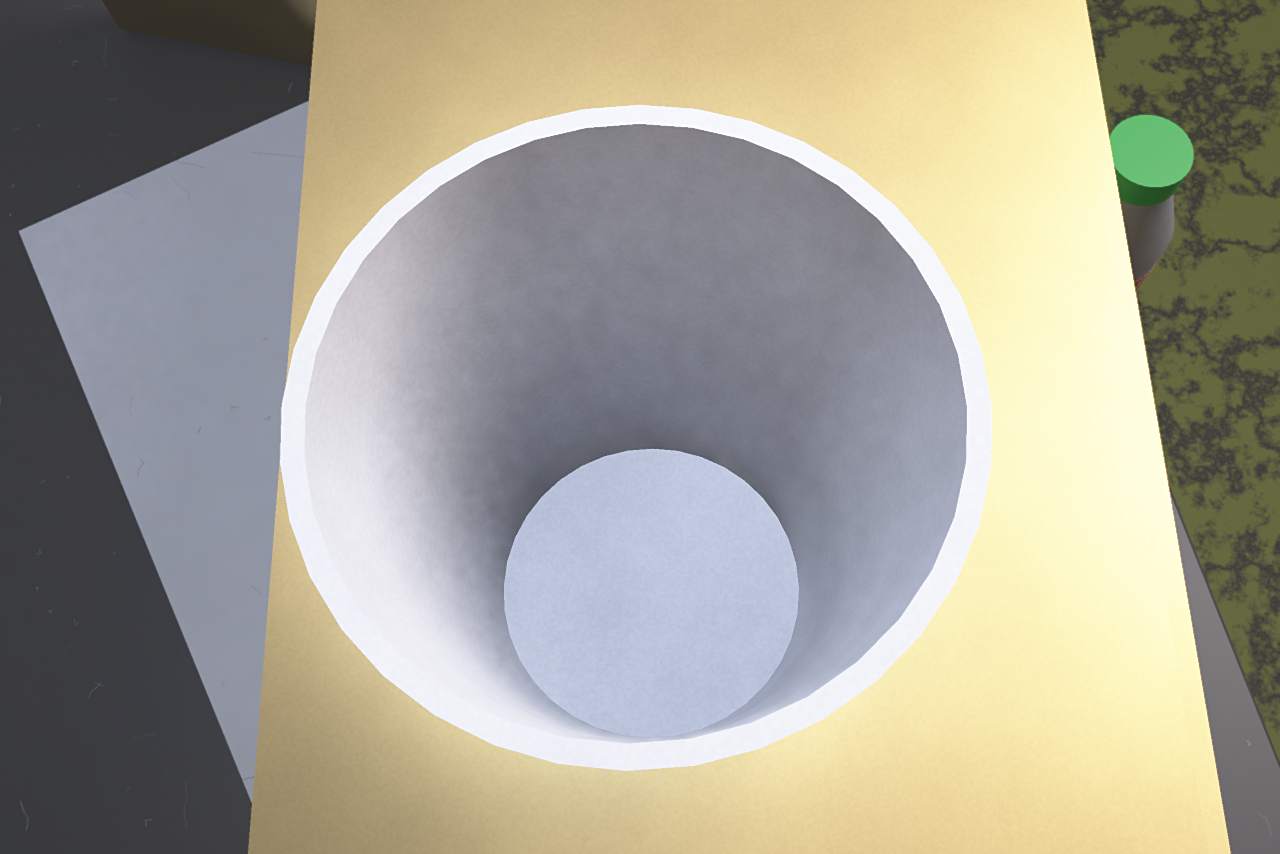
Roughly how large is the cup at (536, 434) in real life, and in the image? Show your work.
Real size ~ 8.8 cm
Edge pixels: (281, 428), (990, 447)
Size in the image = sqrt((990 - 281)**2 + (447 - 428)**2) = 709 px
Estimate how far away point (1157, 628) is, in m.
0.251
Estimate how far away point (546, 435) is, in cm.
24.5
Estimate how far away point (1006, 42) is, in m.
0.299
